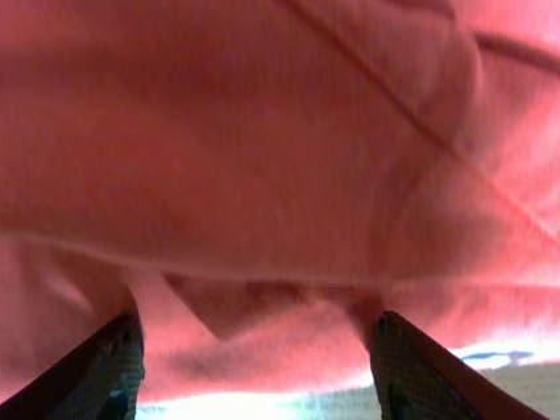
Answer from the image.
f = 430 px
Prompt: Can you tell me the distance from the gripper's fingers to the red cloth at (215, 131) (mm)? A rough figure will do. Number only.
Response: 46

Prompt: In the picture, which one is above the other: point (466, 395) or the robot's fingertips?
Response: the robot's fingertips

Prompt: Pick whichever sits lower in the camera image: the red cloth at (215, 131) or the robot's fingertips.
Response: the robot's fingertips

